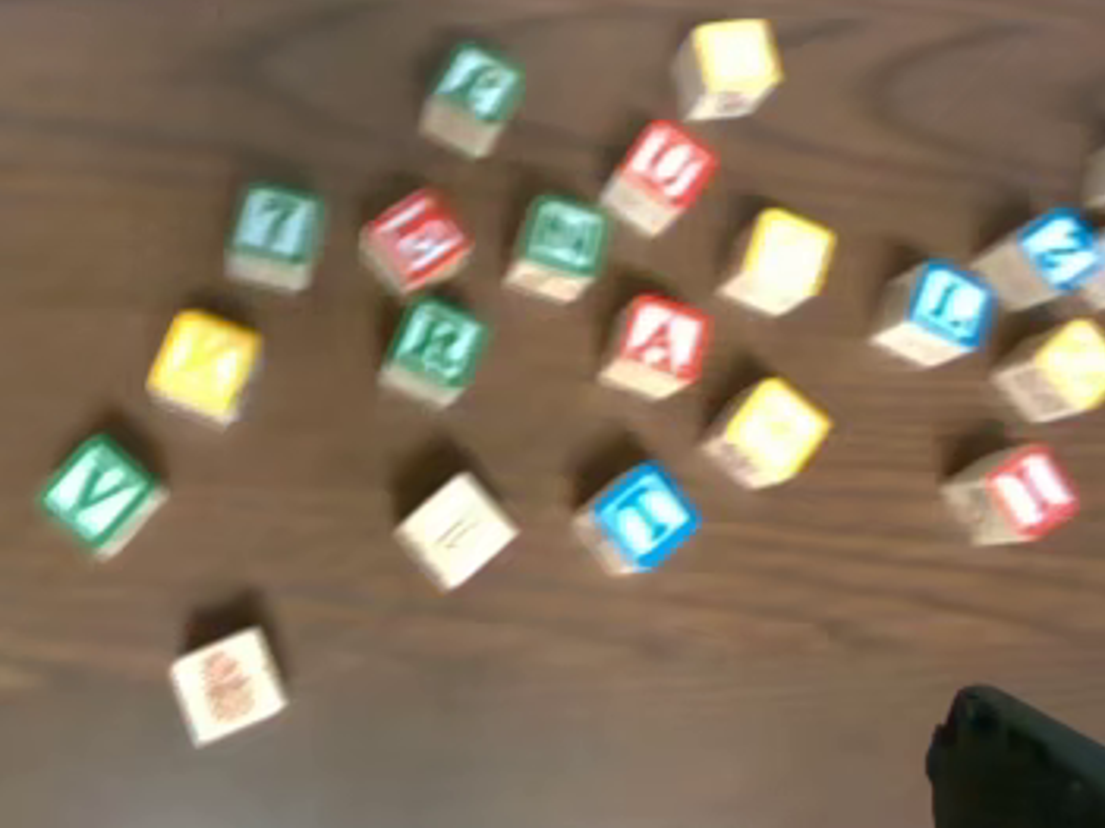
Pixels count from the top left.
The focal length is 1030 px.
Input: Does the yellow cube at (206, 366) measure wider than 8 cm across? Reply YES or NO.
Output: NO
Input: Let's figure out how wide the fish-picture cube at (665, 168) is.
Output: Probably around 3.4 cm.
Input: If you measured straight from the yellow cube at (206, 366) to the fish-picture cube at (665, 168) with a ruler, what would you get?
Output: approx 19.9 cm
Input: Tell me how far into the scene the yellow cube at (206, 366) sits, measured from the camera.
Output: 37.4 cm from the camera.
